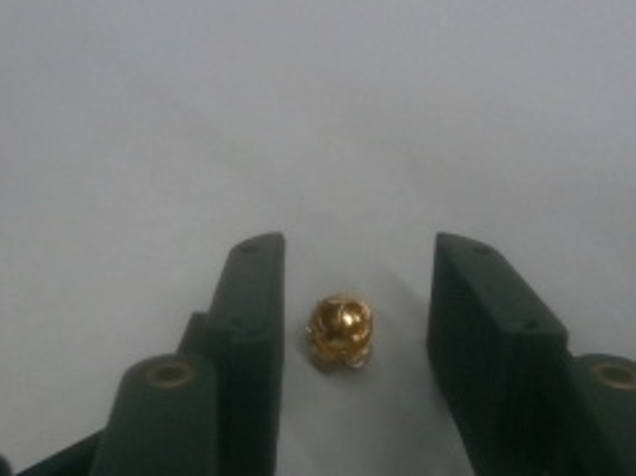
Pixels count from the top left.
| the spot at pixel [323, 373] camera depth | 10.9cm |
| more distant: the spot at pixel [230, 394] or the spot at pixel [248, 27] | the spot at pixel [248, 27] |
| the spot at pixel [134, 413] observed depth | 6.0cm |
